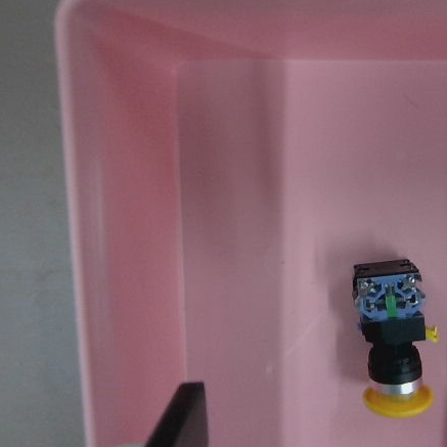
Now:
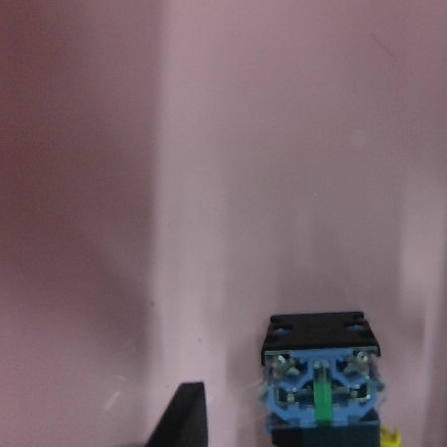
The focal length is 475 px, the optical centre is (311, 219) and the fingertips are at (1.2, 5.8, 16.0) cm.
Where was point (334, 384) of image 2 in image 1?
[396, 296]
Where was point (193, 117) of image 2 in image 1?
[304, 153]
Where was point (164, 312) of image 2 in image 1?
[290, 267]
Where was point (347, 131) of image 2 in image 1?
[394, 152]
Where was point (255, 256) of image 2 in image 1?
[342, 231]
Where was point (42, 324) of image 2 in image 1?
[219, 279]
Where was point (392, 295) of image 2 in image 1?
[426, 247]
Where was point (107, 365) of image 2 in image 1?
[258, 301]
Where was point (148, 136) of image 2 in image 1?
[278, 167]
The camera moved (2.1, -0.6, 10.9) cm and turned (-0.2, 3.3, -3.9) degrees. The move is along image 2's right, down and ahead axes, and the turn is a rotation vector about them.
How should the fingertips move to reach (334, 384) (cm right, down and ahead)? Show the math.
Match in image 1: (396, 296)
Lens distortion: small
With the camera's turn undone = (396, 296) rotated by (0.2, -3.3, 3.9) degrees = (363, 298)
Disparity in y = 298 - 384 = -86 px
Pixels from centre = 298 - 219 = 79 px
Depth = (focal length * move down - pixels from centre * move ahead) / disparity = (475 * (-0.6) - 79 * 10.9) / (-86) = (-285 - 861.1) / (-86) = -1146.1 / (-86) = 13.3 cm
Right of the camera = (x - centre x) * depth / focal length = (334 - 311) * 13.3 / 475 = 0.6 cm
Down from the camera = (y - centre y) * depth / focal length = (384 - 219) * 13.3 / 475 = 4.6 cm
Offset = (right, down, depth) - fingertips = (0.6, 4.6, 13.3) - (1.2, 5.8, 16.0) = (-0.6, -1.2, -2.7) cm
Is that point where the fingertips would close? maybe
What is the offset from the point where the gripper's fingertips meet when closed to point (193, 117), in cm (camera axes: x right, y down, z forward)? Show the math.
Match in image 1: (304, 153)
Lens distortion: small
With the camera's turn undone = (304, 153) rotated by (0.2, -3.3, 3.9) degrees = (281, 150)
Disparity in x = 281 - 193 = 88 px
Pixels from centre = 281 - 311 = -30 px
Depth = (focal length * move right - pixels from centre * move ahead) / disparity = (475 * 2.1 - (-30) * 10.9) / 88 = (997.5 - (-327)) / 88 = 1324.5 / 88 = 15.1 cm
Right of the camera = (x - centre x) * depth / focal length = (193 - 311) * 15.1 / 475 = -3.8 cm
Down from the camera = (y - centre y) * depth / focal length = (117 - 219) * 15.1 / 475 = -3.2 cm
Offset = (right, down, depth) - fingertips = (-3.8, -3.2, 15.1) - (1.2, 5.8, 16.0) = (-5.0, -9.0, -0.9) cm
Is that point where the fingertips would close? no
